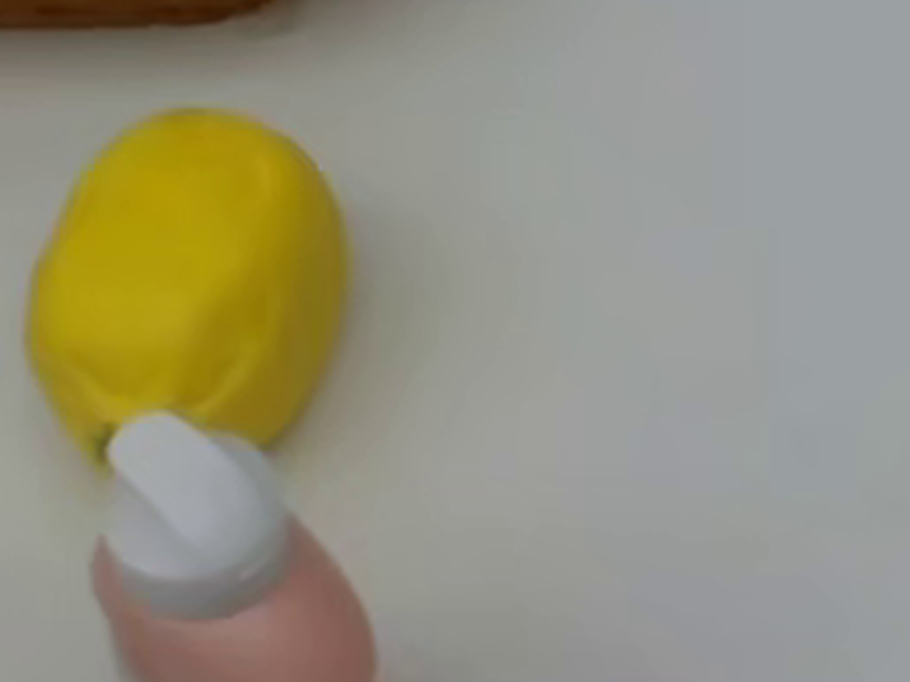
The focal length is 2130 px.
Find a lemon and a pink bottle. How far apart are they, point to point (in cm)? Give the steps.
Lemon: pixel (187, 295), depth: about 43.5 cm
Pink bottle: pixel (243, 627), depth: about 33.1 cm
Gap in the image plane: about 5.2 cm
Depth gap = 43.5 - 33.1 = 10.4 cm
Straight-line distance = sqrt(gap in the image plane^2 + depth gap^2) = sqrt(5.2^2 + 10.4^2) = 11.6 cm
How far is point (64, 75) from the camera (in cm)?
55.2
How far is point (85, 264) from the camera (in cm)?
44.5
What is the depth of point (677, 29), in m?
0.557
